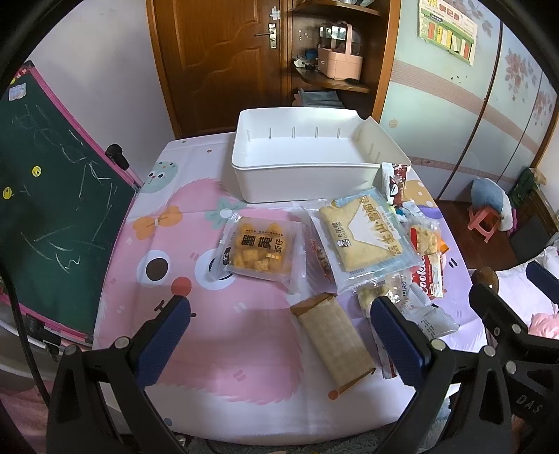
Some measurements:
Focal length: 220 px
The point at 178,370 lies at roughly 215 mm from the camera.
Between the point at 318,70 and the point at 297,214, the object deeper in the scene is the point at 318,70.
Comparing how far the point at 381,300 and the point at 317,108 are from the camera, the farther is the point at 317,108.
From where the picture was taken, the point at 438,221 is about 349 mm away.
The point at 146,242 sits 328 mm from the camera.
